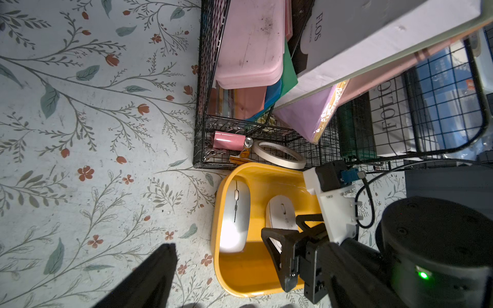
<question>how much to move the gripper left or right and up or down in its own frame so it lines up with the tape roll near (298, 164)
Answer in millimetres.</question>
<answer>Right: 80mm, then down: 43mm.</answer>
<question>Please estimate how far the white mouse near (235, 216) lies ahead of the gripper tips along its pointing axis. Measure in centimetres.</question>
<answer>About 13.2cm.</answer>
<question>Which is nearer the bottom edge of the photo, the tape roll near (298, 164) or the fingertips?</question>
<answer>The fingertips.</answer>
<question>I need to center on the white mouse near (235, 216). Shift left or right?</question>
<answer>Left.</answer>
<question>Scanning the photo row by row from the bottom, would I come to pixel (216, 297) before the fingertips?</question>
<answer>Yes.</answer>
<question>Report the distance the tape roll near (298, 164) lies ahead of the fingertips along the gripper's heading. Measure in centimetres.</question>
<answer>About 16.3cm.</answer>
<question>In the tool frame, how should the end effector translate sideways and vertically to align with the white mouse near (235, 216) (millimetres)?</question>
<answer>Left: 16mm, then down: 111mm.</answer>
